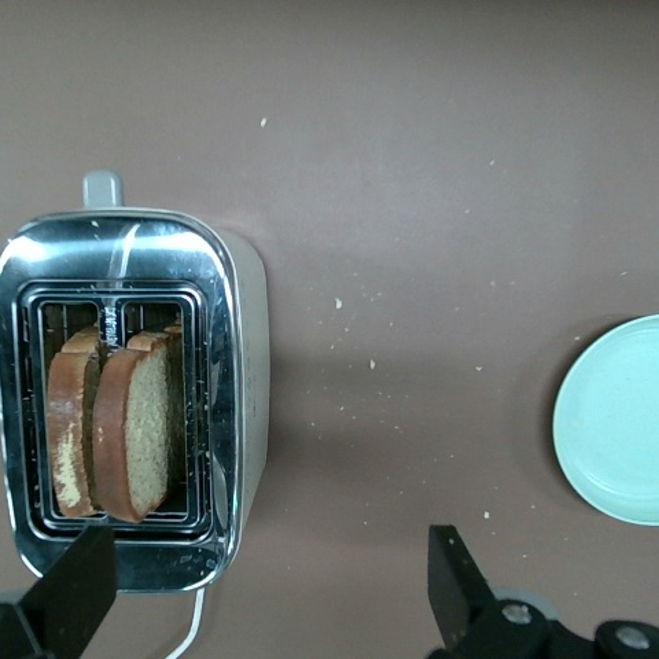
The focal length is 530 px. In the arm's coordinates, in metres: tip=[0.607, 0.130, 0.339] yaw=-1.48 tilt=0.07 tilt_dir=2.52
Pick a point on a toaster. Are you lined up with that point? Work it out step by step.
Toaster: pixel (234, 357)
Going straight down, the gripper lands at: (312, 349)
Gap right in the picture: about -0.042 m
Gap up in the picture: about 0.026 m
Picture right, in the arm's axes = (cos(yaw), sin(yaw)) = (cos(-1.48), sin(-1.48)) = (0.091, -0.996)
Picture up, in the arm's axes = (-sin(yaw), cos(yaw)) = (0.996, 0.091)
Move = gap right * picture right + gap up * picture up = -0.042 * (0.091, -0.996) + 0.026 * (0.996, 0.091) = (0.022, 0.044) m
New position = tip + move = (0.607, 0.130) + (0.022, 0.044) = (0.629, 0.174) m
Length of the move = sqrt(0.022^2 + 0.044^2) = 0.049 m
Lined up (within 0.02 m)? 0.049 >= 0.02, so no
